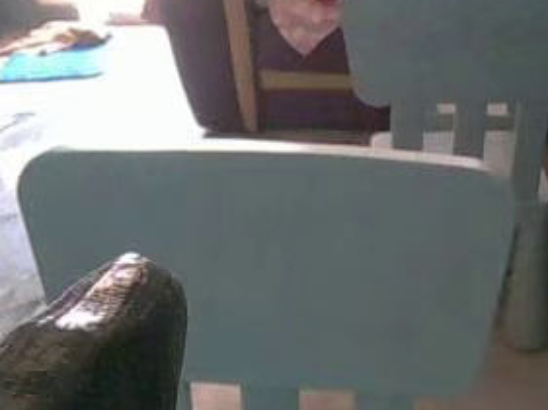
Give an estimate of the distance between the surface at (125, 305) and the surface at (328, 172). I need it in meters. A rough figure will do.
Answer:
Around 0.49 meters.
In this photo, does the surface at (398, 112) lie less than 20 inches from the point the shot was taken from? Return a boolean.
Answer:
false
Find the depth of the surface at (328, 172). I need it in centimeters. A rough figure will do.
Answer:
It's about 57 centimeters away.
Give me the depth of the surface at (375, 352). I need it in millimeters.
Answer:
Roughly 608 millimeters from the viewpoint.
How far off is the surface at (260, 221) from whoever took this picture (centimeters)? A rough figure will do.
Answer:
Close to 59 centimeters.
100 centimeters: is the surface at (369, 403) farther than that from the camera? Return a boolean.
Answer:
false
